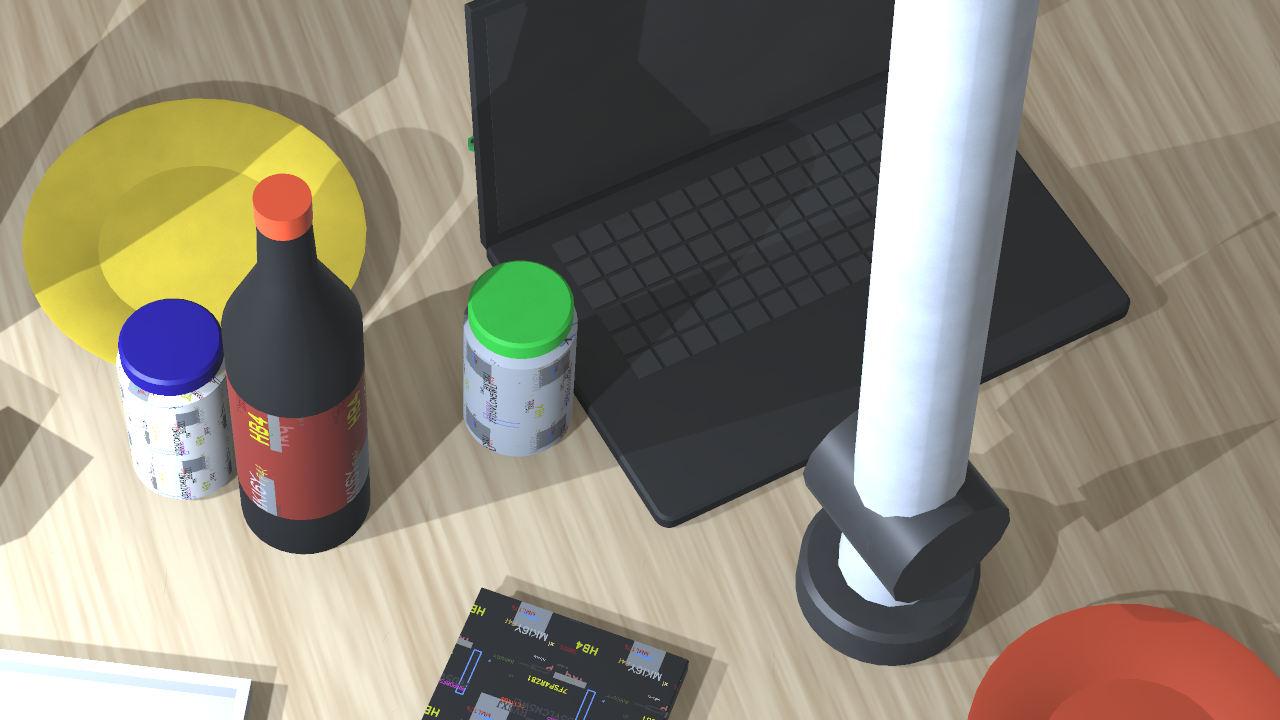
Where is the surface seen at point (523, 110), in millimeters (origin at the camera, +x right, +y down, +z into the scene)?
(-69, -148, 1838)

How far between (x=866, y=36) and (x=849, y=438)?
35.9cm

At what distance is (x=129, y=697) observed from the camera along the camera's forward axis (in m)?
1.745

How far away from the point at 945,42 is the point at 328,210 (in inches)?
27.38

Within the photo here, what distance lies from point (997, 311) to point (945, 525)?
0.894 ft

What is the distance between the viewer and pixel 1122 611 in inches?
70.58

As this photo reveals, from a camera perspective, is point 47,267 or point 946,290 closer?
point 946,290

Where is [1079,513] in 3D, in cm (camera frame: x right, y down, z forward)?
(26.2, 9.1, 184.5)

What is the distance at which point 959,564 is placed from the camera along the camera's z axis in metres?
1.721

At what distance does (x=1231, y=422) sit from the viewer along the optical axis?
1.885m

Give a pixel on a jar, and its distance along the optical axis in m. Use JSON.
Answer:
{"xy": [176, 398], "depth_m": 1.726}

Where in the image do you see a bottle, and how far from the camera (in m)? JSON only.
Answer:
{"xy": [296, 383], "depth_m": 1.649}

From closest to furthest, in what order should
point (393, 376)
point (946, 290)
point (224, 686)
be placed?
point (946, 290), point (224, 686), point (393, 376)

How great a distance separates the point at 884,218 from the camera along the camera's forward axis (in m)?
1.457

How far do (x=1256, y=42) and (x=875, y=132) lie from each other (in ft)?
0.901

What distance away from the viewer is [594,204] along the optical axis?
6.350ft

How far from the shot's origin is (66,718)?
1.736 m

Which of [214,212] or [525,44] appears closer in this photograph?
[525,44]

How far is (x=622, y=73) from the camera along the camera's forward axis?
73.25 inches
